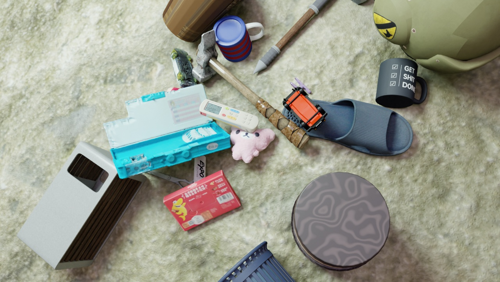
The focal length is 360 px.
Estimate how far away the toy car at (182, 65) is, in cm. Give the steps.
Edge pixels: (178, 48), (187, 86)
Real size parallel to the image plane: about 9.2 cm
Size in the image = sqrt((187 - 178)^2 + (86 - 48)^2) = 39 px
Depth = focal length * real size / size in the image = 360 * 9.2 / 39 = 84.9 cm
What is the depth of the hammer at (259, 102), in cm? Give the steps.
Edge pixels: (201, 38), (301, 148)
Real size parallel to the image plane: about 31.4 cm
Size in the image = sqrt((301 - 201)^2 + (148 - 38)^2) = 149 px
Depth = focal length * real size / size in the image = 360 * 31.4 / 149 = 75.9 cm
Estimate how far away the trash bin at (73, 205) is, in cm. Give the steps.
Edge pixels: (111, 155), (41, 258)
Real size parallel to the image plane: about 26.3 cm
Size in the image = sqrt((111 - 41)^2 + (258 - 155)^2) = 125 px
Depth = focal length * real size / size in the image = 360 * 26.3 / 125 = 75.7 cm
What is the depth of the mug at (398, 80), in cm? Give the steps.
Edge pixels: (376, 88), (427, 88)
Real size parallel to the image plane: about 10.2 cm
Size in the image = 427 - 376 = 51 px
Depth = focal length * real size / size in the image = 360 * 10.2 / 51 = 72.0 cm
